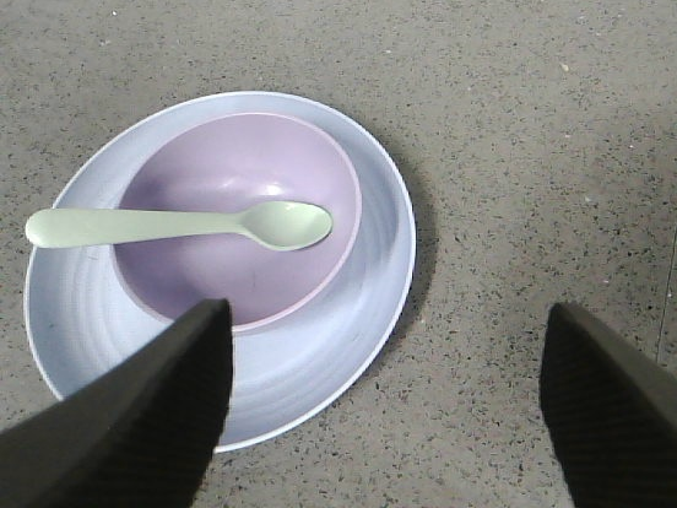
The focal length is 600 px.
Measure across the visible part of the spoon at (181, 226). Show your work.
Physical span: about 15.5 cm
Endpoints: (26, 226), (331, 226)
Span in the image = 331 - 26 = 305 px
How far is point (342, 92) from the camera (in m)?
0.441
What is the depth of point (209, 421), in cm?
9.8
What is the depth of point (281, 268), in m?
0.361
